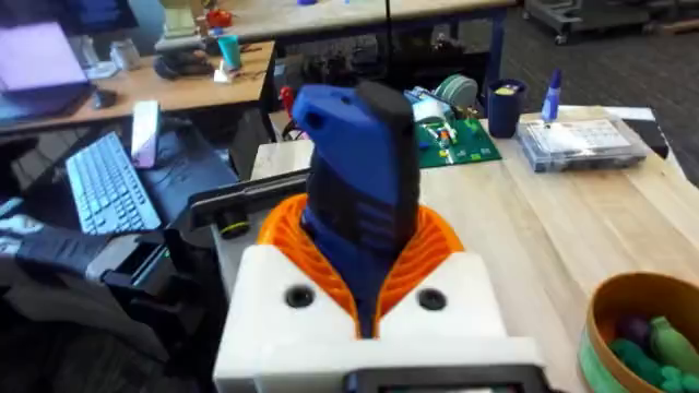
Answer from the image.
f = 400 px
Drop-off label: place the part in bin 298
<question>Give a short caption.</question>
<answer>Orange-fingered gripper holding a blue and black object</answer>
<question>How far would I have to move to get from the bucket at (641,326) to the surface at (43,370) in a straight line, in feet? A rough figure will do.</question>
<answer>Around 6 ft</answer>
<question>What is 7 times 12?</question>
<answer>84</answer>
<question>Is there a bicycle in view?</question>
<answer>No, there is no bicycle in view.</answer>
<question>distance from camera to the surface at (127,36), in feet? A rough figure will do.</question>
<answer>Around 7 ft</answer>
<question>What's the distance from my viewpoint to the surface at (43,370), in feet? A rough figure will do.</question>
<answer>Around 4 ft</answer>
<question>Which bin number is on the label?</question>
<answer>Bin 298</answer>
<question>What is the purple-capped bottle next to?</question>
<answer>A clear plastic case</answer>
